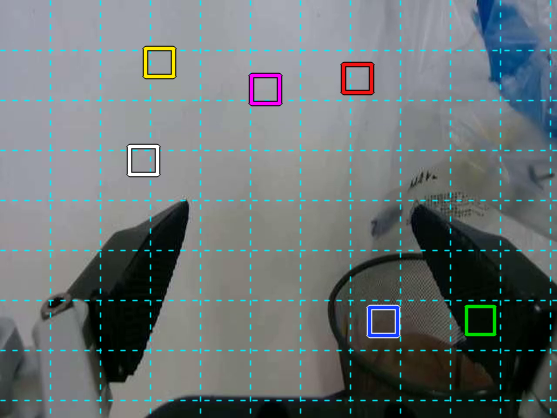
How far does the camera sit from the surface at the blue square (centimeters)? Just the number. 50.0
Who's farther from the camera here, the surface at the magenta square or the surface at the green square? surface at the magenta square
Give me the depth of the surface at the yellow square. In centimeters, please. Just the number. 36.7
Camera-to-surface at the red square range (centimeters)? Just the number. 43.0
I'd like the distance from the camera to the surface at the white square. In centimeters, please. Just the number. 38.6
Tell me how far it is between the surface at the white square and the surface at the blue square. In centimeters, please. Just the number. 43.7
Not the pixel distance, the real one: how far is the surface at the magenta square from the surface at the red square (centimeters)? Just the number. 14.5
